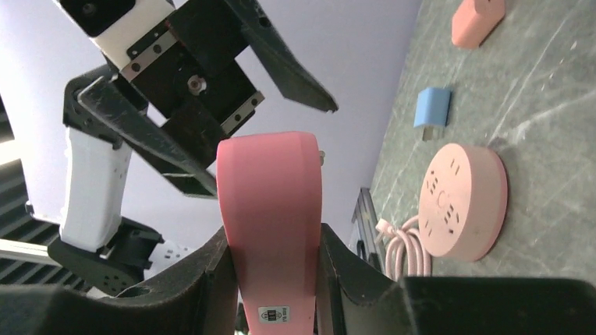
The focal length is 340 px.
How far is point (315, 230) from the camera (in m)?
0.112
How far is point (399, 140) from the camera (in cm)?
55.7
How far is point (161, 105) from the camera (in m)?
0.260
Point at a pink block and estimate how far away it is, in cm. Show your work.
Location: (472, 27)
Opposite edges: (452, 24), (496, 24)
Size in the image = 496 - 452 = 44 px
True size ≈ 4.2 cm
Distance from the camera = focal length · true size / size in the image = 340 · 4.2 / 44 = 32.5 cm
